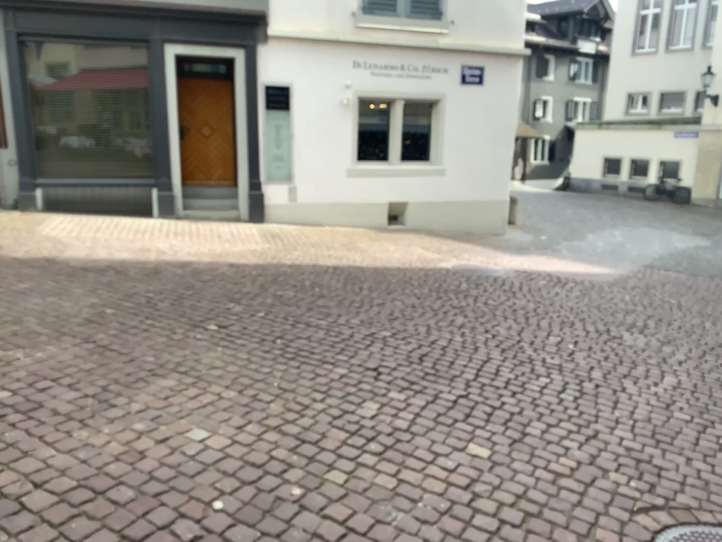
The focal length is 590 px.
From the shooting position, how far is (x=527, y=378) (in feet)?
13.3

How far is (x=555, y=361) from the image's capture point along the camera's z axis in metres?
4.47

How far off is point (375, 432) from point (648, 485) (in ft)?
4.25

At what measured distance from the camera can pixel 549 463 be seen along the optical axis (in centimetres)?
288

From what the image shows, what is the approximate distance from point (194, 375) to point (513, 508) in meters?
1.91

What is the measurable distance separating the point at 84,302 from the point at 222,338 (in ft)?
4.82

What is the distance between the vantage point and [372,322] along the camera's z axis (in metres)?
4.96

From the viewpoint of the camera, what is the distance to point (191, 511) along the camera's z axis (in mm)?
2180

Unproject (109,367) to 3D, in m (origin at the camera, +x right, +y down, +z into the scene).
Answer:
(-1.43, 0.56, 3.44)

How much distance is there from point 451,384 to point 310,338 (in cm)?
113

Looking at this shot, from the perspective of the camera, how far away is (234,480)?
2.41 metres

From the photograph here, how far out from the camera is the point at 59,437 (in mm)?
2559

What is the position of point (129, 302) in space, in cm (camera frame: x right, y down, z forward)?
(-188, 26, 493)

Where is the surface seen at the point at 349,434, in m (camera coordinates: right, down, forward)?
(-0.03, 0.81, 2.91)

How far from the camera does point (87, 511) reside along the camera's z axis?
6.90 ft

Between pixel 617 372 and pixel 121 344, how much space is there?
3492mm

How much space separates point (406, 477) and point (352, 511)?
14.9 inches

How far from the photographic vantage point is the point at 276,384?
11.3 ft
